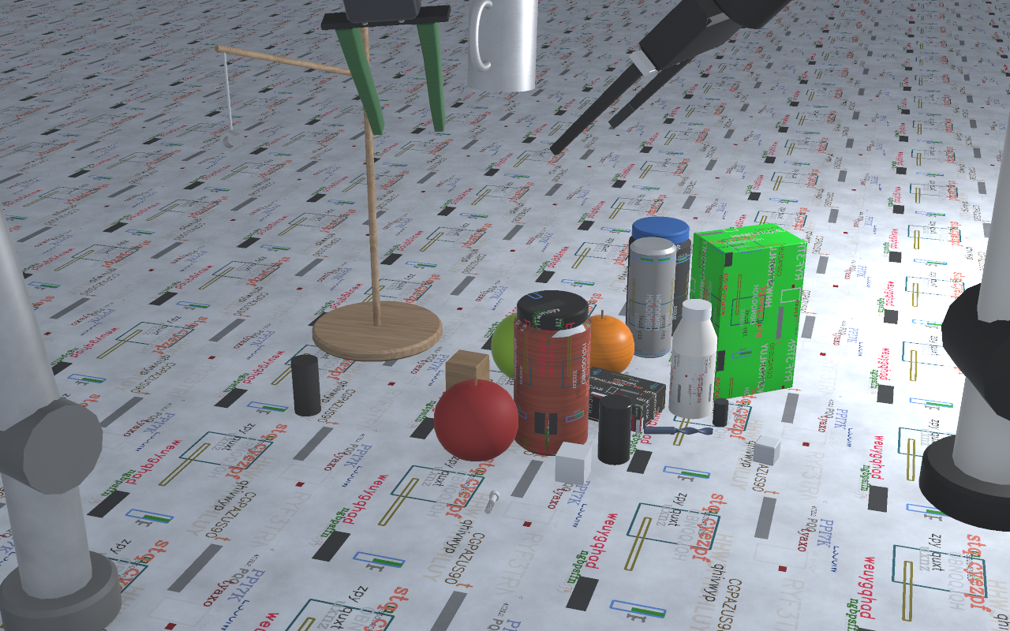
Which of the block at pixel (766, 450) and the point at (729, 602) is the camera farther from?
block at pixel (766, 450)
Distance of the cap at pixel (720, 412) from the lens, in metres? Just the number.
1.26
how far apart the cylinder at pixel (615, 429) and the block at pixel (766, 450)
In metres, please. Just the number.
0.15
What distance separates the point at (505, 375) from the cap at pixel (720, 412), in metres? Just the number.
0.25
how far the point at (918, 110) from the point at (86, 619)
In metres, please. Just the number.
2.10
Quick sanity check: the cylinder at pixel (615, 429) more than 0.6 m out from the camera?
yes
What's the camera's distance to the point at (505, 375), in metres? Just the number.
1.38
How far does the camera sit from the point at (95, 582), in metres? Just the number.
0.96
